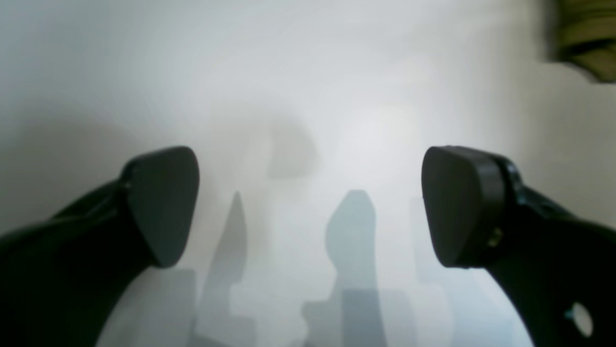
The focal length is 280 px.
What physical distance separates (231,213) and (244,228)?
0.011 m

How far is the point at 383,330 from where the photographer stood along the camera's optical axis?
0.146 metres

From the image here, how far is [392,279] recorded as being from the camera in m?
0.151

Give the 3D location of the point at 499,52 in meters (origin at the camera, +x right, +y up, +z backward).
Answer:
(0.117, 0.073, -0.170)

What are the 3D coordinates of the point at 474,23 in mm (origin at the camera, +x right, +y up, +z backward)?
(102, 92, -172)

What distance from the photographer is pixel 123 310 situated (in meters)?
0.147

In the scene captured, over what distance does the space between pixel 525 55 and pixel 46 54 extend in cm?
28.2

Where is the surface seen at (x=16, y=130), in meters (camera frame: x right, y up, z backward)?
(-0.161, 0.024, -0.159)

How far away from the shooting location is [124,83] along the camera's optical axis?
16.4 centimetres

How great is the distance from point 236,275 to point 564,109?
21.3 centimetres

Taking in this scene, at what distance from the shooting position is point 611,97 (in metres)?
0.167

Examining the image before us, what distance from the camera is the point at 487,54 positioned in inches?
6.67

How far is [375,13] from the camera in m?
0.172

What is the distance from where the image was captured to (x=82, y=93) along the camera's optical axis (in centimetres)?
16.3

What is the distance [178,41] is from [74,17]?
0.202 ft

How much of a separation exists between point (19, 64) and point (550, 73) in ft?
1.023

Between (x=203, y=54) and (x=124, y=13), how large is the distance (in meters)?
0.053

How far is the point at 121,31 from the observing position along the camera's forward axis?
0.553 feet
